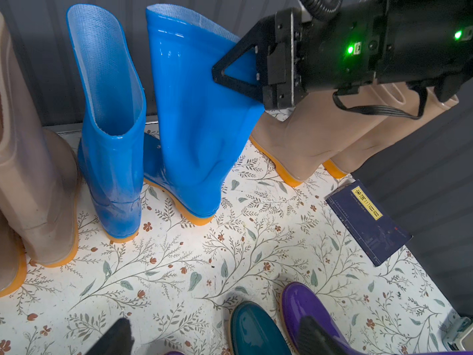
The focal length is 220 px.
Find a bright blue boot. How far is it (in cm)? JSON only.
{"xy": [207, 116], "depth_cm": 28.2}
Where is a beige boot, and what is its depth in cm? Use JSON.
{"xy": [23, 160], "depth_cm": 16.0}
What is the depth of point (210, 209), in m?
0.39
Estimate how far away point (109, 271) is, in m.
0.36
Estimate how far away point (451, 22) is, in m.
0.14
